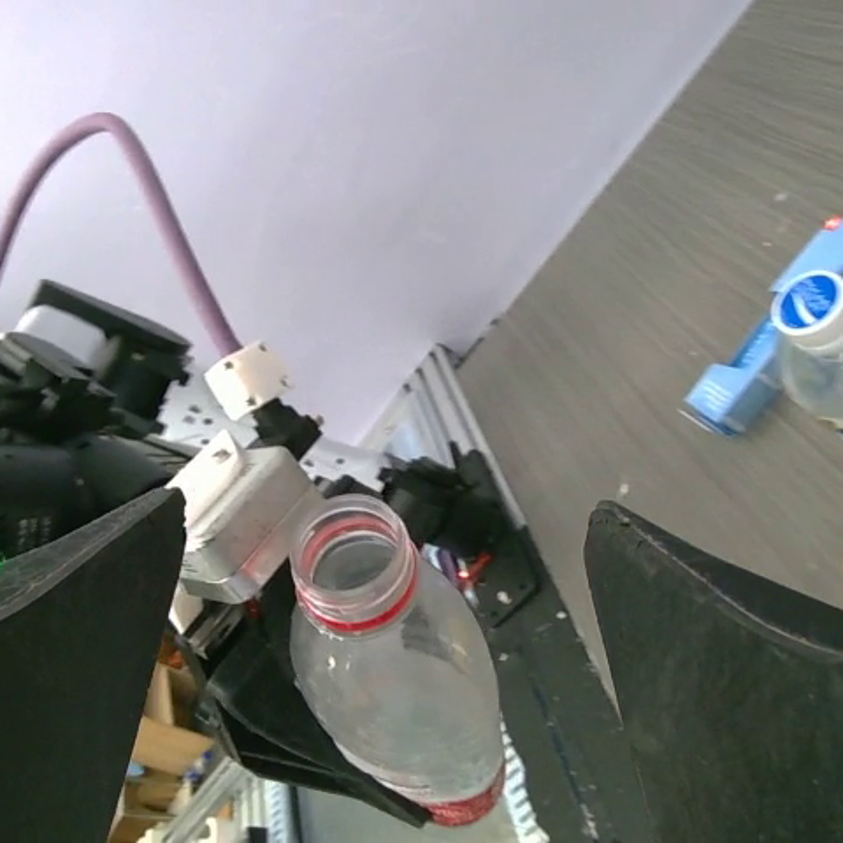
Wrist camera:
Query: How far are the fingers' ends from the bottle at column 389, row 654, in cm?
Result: 5.7 cm
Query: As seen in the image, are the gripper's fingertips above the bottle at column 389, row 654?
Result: Yes
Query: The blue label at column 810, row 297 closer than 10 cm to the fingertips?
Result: No
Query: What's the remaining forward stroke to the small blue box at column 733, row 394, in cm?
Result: 24.6 cm
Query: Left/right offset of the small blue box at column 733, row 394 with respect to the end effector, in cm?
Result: Right 24.3 cm
